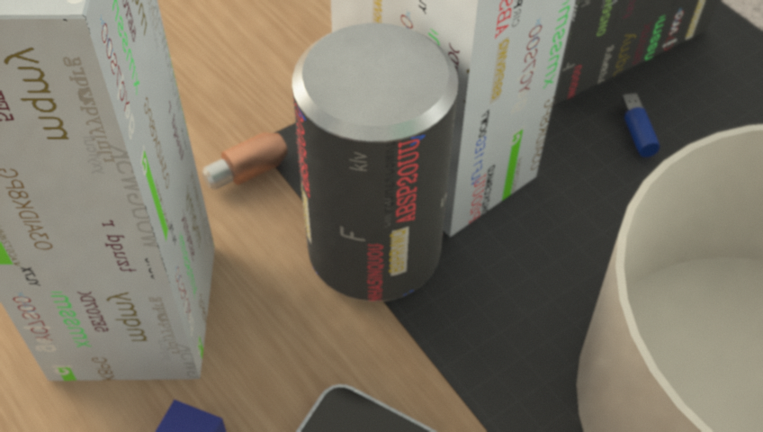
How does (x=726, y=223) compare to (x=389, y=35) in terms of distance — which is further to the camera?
(x=726, y=223)

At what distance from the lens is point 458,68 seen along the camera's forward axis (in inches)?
14.90

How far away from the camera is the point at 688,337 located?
1.398 feet

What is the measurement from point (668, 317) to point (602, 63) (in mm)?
159

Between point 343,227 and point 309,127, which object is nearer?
point 309,127

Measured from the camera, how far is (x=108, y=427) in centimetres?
40.2

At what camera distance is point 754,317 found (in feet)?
1.422

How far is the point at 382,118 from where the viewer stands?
34.7cm

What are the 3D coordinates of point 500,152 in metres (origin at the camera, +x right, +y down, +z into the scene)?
(0.057, -0.030, 0.441)

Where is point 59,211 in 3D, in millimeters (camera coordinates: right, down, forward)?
(-111, -1, 316)

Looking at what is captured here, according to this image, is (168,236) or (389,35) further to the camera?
(389,35)

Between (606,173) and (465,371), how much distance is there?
0.473 ft

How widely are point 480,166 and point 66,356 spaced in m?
0.205

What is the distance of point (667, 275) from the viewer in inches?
17.60

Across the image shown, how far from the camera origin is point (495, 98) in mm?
402

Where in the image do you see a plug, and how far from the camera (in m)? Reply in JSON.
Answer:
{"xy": [640, 126], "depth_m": 0.497}

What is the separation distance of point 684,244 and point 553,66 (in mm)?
107

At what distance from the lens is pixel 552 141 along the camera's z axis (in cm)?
50.5
